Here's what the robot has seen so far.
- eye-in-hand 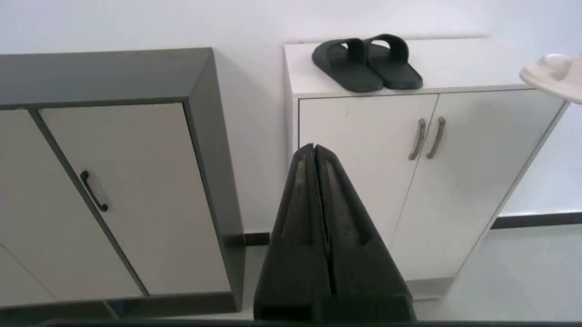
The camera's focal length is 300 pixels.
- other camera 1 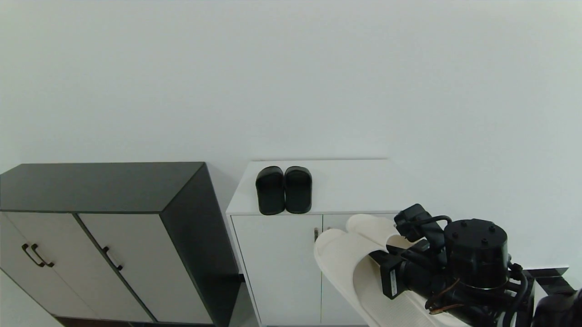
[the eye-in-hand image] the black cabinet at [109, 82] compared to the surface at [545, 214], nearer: the black cabinet at [109, 82]
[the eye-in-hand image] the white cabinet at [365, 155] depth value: 48.7 cm
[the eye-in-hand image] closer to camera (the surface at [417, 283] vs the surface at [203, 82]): the surface at [203, 82]
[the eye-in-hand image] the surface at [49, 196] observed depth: 49.1 cm
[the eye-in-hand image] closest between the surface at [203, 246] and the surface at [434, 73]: the surface at [434, 73]
